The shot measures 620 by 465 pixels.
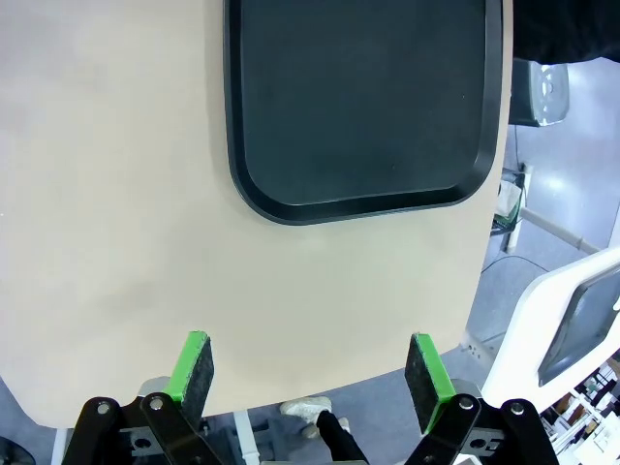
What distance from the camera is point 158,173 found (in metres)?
0.25

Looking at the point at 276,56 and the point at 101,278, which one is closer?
the point at 276,56

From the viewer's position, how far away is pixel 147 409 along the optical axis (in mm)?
86

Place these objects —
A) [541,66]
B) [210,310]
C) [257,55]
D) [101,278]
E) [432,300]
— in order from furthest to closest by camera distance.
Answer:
[541,66] > [432,300] > [210,310] > [101,278] > [257,55]

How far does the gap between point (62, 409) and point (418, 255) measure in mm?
461

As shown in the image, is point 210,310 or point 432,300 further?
point 432,300

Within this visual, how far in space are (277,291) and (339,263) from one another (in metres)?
0.07

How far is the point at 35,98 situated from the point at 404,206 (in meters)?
0.33

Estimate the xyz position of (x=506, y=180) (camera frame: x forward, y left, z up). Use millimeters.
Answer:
(1470, -930, 287)

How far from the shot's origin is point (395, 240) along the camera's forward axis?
0.35m

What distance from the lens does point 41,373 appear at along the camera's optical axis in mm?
281

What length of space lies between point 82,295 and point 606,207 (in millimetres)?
3152

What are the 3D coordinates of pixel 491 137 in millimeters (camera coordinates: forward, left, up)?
(324, -191, 110)

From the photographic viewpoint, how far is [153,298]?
0.965ft

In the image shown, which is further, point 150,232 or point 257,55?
point 150,232

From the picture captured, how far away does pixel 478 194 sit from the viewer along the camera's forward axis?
1.200 ft

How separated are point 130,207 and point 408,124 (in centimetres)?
24.9

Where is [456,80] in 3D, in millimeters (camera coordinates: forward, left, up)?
(292, -140, 154)

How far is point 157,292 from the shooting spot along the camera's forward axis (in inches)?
11.50

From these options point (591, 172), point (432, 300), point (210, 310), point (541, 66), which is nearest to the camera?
point (210, 310)

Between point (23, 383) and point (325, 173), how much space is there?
0.41 m

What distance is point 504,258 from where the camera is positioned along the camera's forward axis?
180.2 cm

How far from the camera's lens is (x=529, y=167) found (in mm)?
1546
